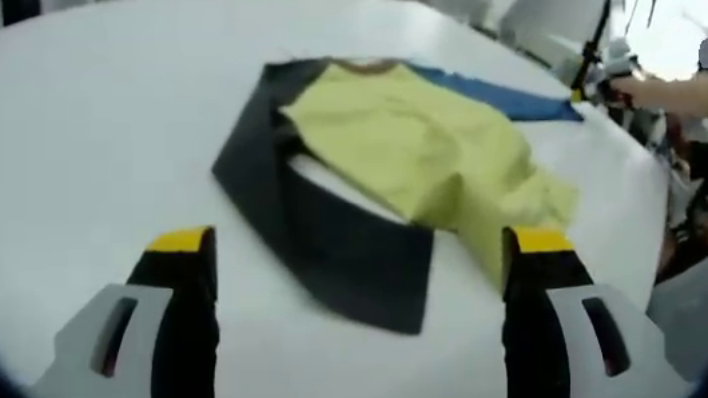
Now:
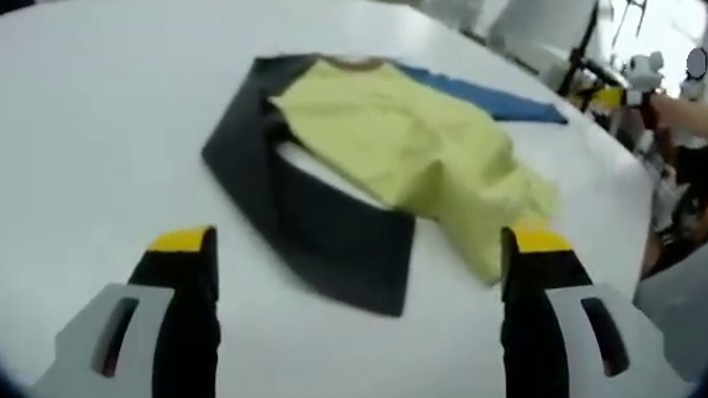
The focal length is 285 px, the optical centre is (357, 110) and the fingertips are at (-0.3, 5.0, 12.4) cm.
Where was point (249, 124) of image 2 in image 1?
[259, 135]
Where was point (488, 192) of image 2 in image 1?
[507, 201]
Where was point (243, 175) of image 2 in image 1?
[253, 188]
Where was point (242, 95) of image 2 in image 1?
[252, 105]
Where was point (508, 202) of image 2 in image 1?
[528, 211]
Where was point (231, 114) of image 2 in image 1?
[241, 125]
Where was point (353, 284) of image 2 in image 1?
[370, 303]
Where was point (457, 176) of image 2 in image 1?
[476, 187]
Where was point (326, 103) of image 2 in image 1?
[339, 110]
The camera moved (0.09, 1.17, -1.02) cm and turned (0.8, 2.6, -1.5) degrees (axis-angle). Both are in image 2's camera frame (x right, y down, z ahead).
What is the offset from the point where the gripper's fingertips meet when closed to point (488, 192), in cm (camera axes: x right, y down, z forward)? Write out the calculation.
Match in image 1: (507, 201)
Lens distortion: too large to triangulate
Depth by eye ≈ 21.6 cm
Right of the camera ≈ 11.1 cm
Down from the camera ≈ 7.0 cm
Offset = (right, down, depth) - fingertips = (11.1, 7.0, 21.6) - (-0.3, 5.0, 12.4) = (11.4, 2.0, 9.2) cm
Is that point where the fingertips would close? no
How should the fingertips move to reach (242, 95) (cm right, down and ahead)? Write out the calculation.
Match in image 1: (252, 105)
Lens distortion: small
With the camera's turn undone = (252, 105) rotated by (-0.8, -2.6, 1.5) degrees = (237, 106)
Parallax in y = 106 - 95 = 11 px
Pixels from centre = 106 - 110 = -4 px
Depth = (focal length · move down - pixels from centre · move ahead) / parallax = (285 · 1.17 - (-4) · (-1.02)) / 11 = (333.45 - 4.08) / 11 = 329.37 / 11 = 29.9 cm
Right of the camera ≈ -12.8 cm
Down from the camera ≈ -1.7 cm
Offset = (right, down, depth) - fingertips = (-12.8, -1.7, 29.9) - (-0.3, 5.0, 12.4) = (-12.5, -6.7, 17.5) cm
Is that point where the fingertips would close? no
